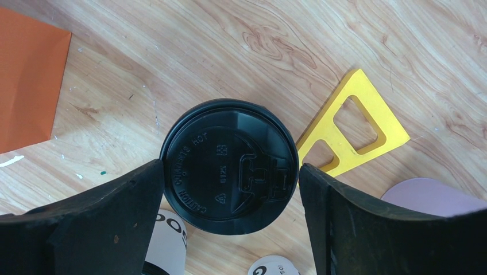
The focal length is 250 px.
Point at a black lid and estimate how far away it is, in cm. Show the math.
Position in the image: (228, 153)
Endpoints: (229, 99), (229, 234)
Span in pixels = 234 - 99 = 135 px
True span ≈ 8.2 cm
Depth = focal length × true span / span in pixels = 250 × 8.2 / 135 = 15.2 cm
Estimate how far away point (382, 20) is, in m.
0.251
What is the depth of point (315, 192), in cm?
11.4
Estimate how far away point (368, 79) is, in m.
0.246
